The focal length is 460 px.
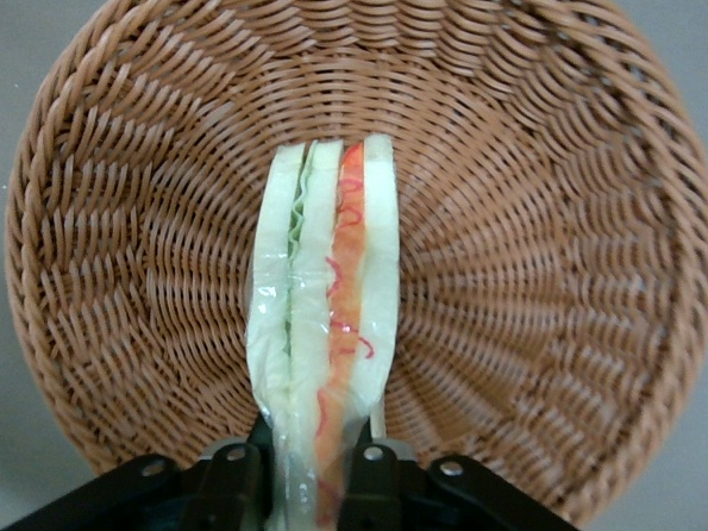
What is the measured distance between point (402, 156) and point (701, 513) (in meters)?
0.265

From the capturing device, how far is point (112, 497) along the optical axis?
9.9 centimetres

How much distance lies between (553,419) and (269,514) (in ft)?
0.511

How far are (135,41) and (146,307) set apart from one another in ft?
0.431

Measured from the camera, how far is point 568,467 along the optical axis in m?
0.209

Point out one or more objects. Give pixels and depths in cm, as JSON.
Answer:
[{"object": "sandwich", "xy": [324, 337], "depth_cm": 14.3}, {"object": "basket weave", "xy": [540, 241], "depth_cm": 22.0}]

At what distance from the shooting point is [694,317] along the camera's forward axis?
0.180 meters

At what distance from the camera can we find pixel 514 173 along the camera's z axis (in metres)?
0.214

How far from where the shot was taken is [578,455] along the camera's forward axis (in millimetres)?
207

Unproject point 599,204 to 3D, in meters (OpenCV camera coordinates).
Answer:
(0.107, -0.027, 0.201)

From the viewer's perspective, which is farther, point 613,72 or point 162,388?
point 162,388

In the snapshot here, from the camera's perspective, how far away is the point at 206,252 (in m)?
0.233

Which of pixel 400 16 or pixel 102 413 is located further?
pixel 102 413

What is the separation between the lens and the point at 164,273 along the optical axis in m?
0.239

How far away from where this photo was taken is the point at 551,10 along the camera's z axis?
160 millimetres

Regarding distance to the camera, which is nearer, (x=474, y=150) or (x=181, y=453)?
(x=474, y=150)

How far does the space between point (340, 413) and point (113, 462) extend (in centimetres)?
15.0

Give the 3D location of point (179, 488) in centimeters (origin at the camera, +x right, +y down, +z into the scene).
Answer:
(-4.2, 5.4, 11.0)
